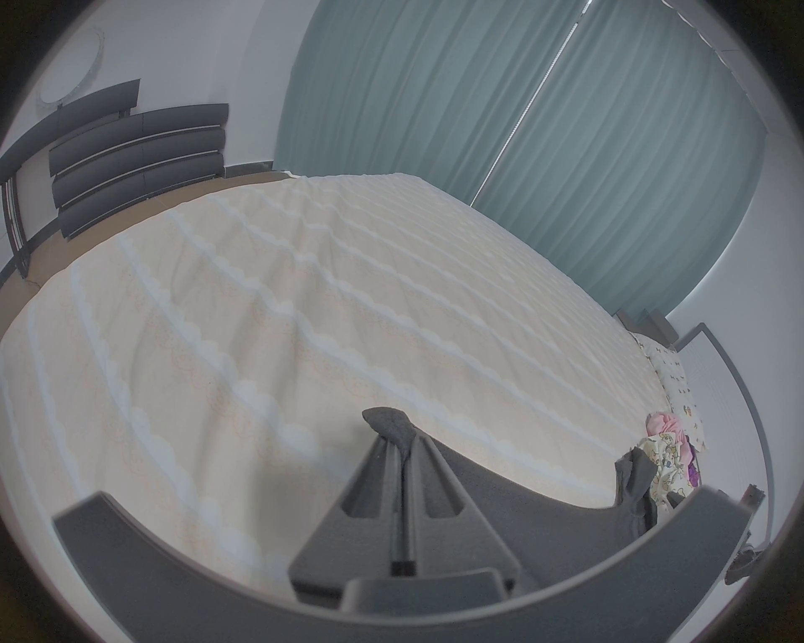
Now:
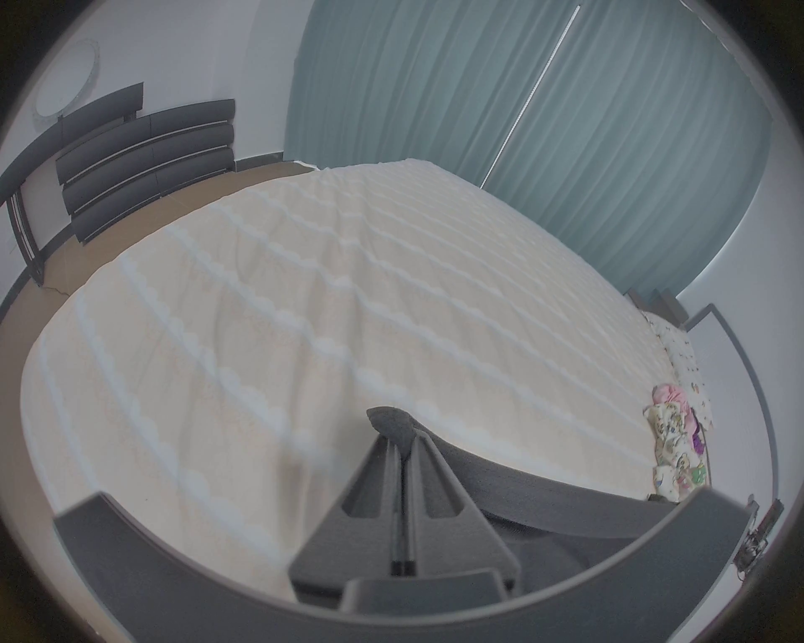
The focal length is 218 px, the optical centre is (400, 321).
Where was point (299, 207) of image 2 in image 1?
[259, 216]
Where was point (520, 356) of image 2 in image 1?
[503, 401]
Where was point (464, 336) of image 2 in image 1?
[433, 380]
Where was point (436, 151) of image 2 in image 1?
[426, 166]
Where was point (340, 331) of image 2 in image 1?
[269, 375]
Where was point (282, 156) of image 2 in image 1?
[271, 165]
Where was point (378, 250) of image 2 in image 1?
[339, 269]
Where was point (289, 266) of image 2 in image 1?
[228, 286]
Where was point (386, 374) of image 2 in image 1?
[323, 434]
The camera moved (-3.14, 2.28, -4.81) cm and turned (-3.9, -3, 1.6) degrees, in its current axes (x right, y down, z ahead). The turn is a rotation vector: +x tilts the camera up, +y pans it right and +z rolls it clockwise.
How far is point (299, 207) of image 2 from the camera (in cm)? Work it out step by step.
Same point in image 1: (259, 216)
Lens distortion: too large to triangulate
Depth ≈ 31.6 cm
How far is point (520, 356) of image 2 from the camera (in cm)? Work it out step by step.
Same point in image 1: (503, 401)
Lens distortion: too large to triangulate
Depth ≈ 26.3 cm
